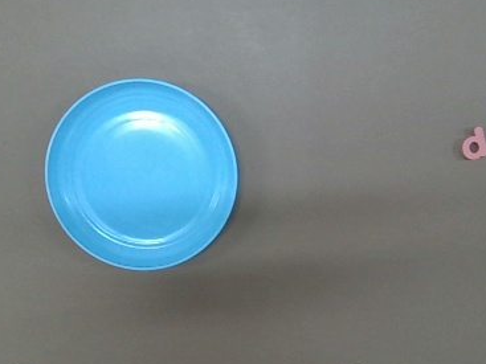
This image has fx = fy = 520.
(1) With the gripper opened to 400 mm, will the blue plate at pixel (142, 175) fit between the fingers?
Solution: yes
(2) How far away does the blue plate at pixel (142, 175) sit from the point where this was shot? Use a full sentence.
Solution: The blue plate at pixel (142, 175) sits 21.4 in from the camera.
